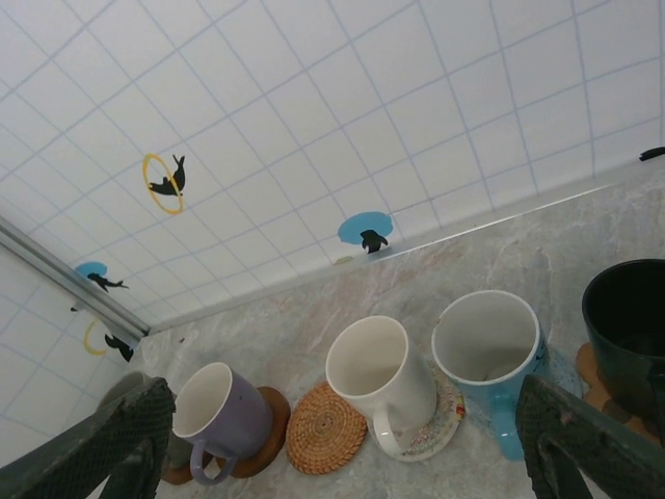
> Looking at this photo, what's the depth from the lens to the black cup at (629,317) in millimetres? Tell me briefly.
I'd say 326mm.
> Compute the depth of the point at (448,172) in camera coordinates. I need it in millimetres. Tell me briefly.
The depth is 552mm.
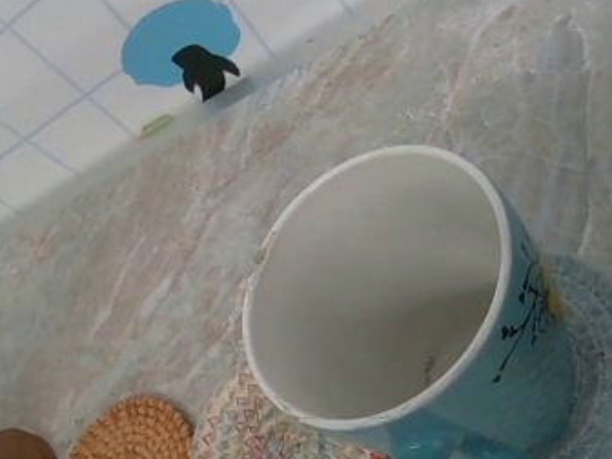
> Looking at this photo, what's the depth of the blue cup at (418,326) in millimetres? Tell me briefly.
I'd say 264mm.
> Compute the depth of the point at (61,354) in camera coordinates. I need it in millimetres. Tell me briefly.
The depth is 453mm.
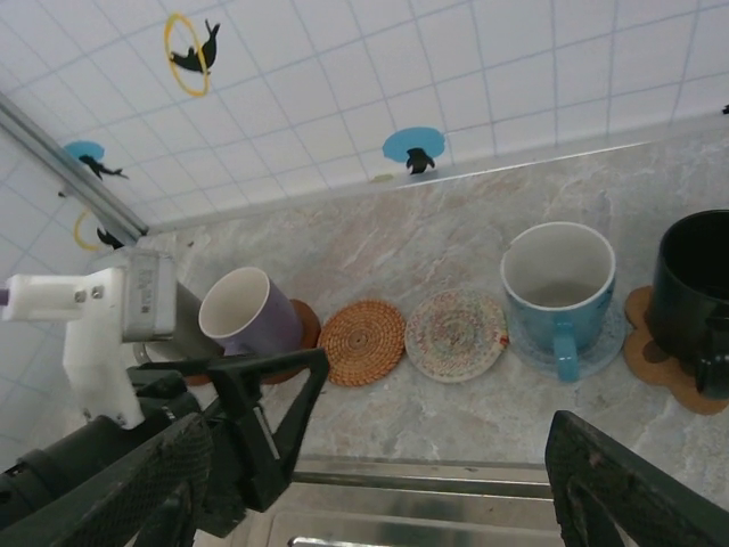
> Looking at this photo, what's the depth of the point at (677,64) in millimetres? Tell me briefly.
I'd say 487mm.
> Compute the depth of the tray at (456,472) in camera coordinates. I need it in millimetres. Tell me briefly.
The depth is 375mm.
